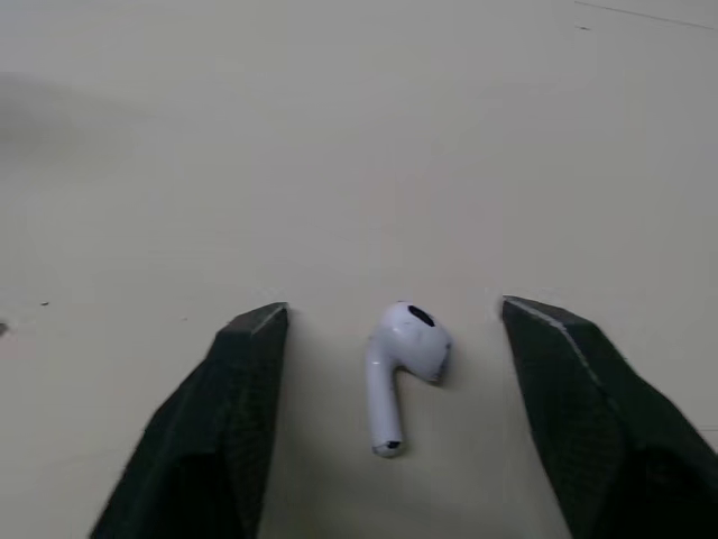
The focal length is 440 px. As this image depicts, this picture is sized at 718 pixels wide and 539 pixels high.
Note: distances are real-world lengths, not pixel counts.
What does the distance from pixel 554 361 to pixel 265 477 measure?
5.5 cm

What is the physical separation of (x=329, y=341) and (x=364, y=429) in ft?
0.068

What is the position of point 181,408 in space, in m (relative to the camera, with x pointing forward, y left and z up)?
(0.065, 0.027, -0.020)

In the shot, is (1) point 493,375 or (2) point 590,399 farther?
(1) point 493,375

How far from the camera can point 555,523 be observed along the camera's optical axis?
0.079 m

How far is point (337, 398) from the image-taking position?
93 mm

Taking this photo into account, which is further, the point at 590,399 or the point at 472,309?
the point at 472,309

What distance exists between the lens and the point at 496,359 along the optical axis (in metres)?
0.098

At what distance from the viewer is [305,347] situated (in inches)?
3.87

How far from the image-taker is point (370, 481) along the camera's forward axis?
0.277 feet

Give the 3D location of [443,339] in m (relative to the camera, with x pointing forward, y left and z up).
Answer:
(0.092, -0.017, -0.014)

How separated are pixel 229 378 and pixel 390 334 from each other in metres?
0.038

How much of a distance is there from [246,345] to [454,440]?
4.7cm

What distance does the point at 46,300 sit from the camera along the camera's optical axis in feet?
0.347

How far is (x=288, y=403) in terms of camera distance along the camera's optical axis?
92mm

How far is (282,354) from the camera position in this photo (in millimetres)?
95

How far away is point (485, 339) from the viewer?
0.100 metres

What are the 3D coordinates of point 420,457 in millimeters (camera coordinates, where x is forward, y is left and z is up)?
(87, -12, -37)

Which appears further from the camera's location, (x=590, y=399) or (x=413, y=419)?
(x=413, y=419)
